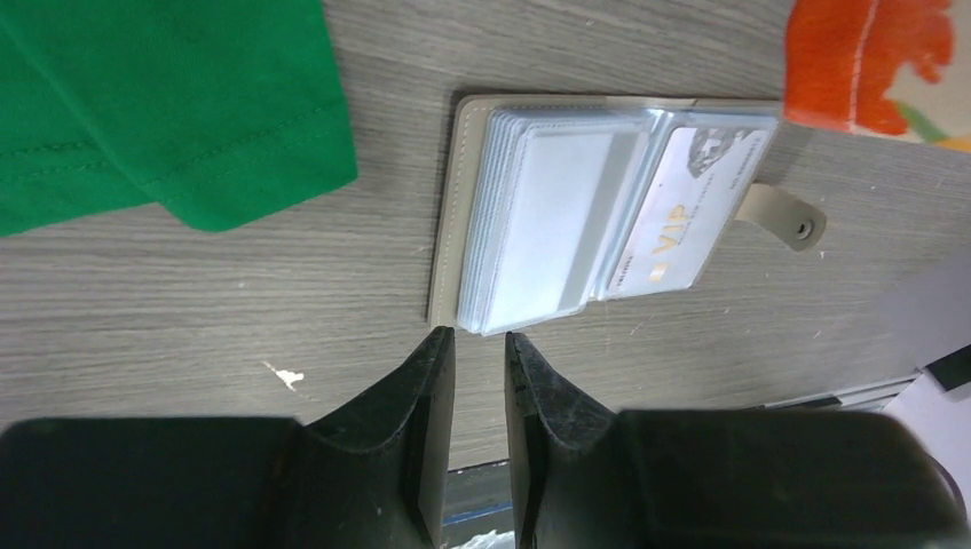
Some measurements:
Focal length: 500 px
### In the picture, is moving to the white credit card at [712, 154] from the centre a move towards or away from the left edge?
away from

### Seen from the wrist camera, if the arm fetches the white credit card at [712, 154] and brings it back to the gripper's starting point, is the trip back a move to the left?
yes

